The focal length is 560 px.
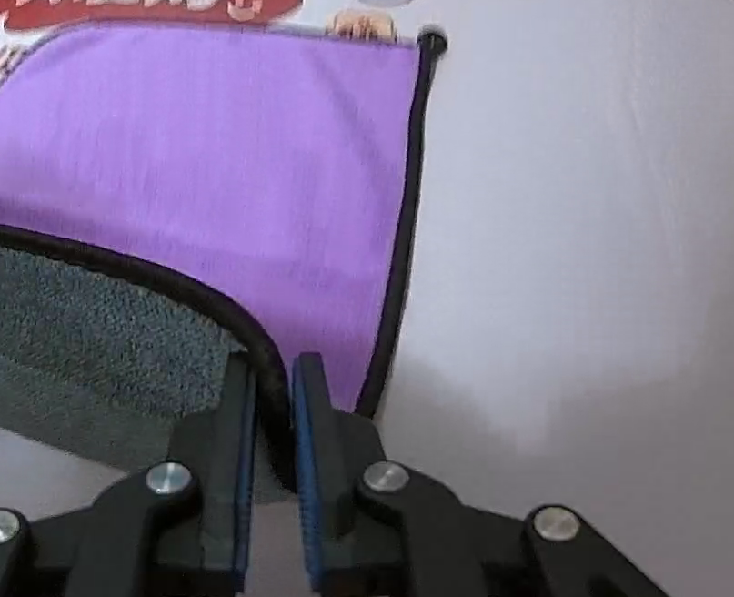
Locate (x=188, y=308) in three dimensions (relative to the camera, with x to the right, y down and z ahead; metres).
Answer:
(-0.039, 0.003, 0.119)

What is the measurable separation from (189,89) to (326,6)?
0.135m

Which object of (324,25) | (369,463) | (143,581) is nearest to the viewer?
(143,581)

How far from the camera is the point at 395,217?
0.265 metres

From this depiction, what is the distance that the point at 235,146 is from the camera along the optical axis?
282mm

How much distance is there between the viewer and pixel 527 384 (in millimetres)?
229

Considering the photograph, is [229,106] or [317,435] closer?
[317,435]

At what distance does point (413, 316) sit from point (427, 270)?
0.025 m

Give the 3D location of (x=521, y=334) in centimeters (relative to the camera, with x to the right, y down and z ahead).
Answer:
(6.9, 1.7, 24.1)

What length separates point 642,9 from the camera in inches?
16.36

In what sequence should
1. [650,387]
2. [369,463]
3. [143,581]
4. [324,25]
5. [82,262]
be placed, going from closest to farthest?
[143,581]
[369,463]
[82,262]
[650,387]
[324,25]

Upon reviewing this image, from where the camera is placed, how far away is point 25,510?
180 millimetres

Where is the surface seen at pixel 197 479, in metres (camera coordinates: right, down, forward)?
(-0.024, 0.028, 0.077)

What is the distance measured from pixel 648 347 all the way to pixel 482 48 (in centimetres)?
22.9

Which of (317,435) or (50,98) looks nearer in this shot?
(317,435)

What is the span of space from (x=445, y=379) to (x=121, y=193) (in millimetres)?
182

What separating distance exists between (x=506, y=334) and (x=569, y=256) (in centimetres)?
5.8

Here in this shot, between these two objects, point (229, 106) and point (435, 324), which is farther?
point (229, 106)

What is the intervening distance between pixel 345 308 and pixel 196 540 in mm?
171

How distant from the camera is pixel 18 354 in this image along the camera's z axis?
0.126 m

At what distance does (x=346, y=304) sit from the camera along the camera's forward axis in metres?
0.238

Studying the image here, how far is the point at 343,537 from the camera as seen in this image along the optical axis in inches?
2.92

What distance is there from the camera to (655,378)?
23.3 centimetres
